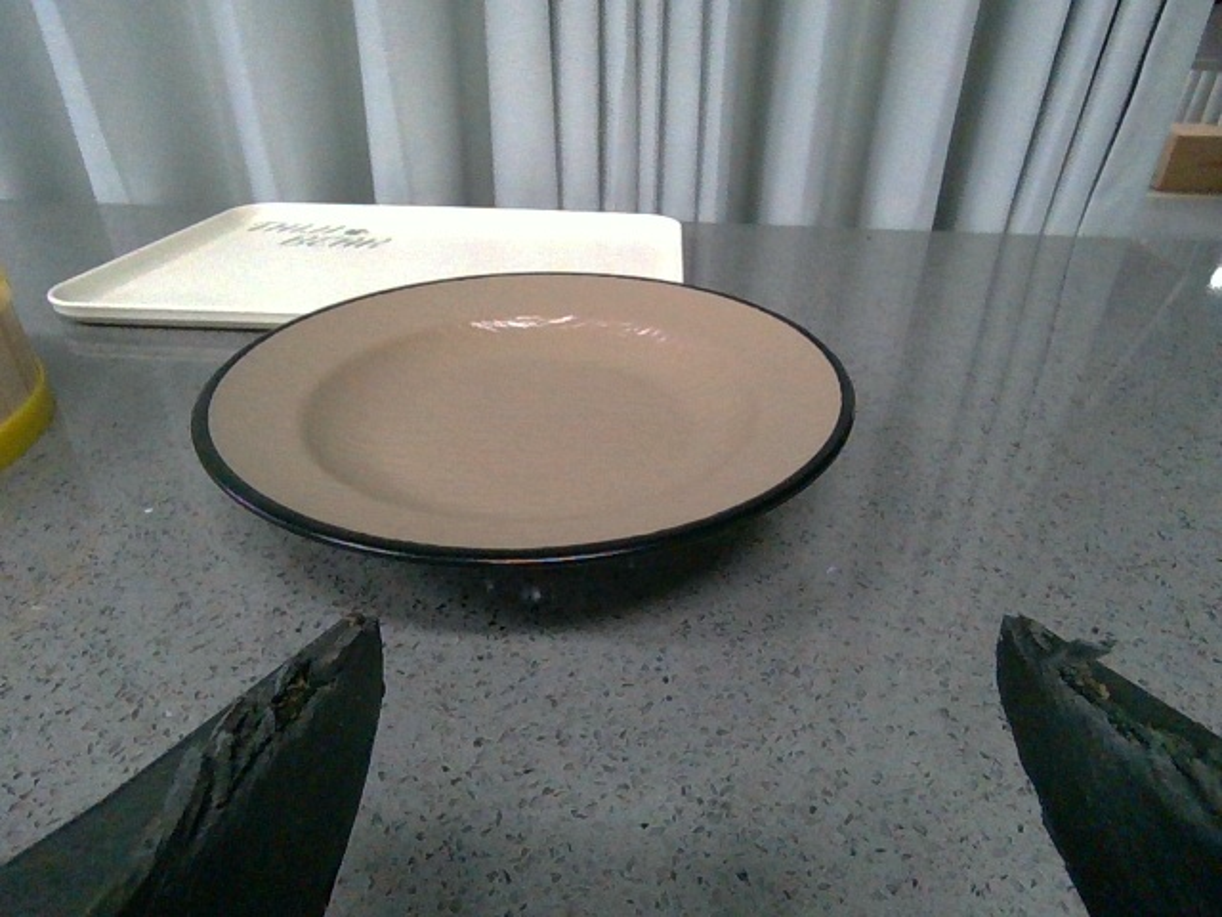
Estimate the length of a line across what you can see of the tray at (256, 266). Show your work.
True size ≈ 41.4 cm
Opposite edges: (74, 278), (679, 237)
Apparent size = √((679 - 74)² + (278 - 237)²) = 606 px
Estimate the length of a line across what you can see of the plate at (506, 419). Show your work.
True size ≈ 20.8 cm
Opposite edges: (193, 418), (850, 418)
Apparent size = 850 - 193 = 657 px
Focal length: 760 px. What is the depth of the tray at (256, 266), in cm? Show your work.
Depth = focal length × true size / apparent size = 760 × 41.4 / 606 = 51.9 cm
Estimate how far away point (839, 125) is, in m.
0.660
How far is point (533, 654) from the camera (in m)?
0.220
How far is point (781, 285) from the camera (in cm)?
53.1
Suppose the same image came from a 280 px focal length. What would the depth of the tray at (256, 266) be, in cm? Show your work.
Depth = focal length × true size / apparent size = 280 × 41.4 / 606 = 19.1 cm
